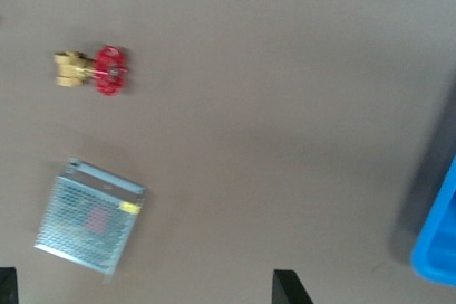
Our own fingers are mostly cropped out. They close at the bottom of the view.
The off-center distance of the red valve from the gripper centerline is 55 millimeters left.
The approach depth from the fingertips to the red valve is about 296 millimeters.
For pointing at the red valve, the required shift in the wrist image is up.
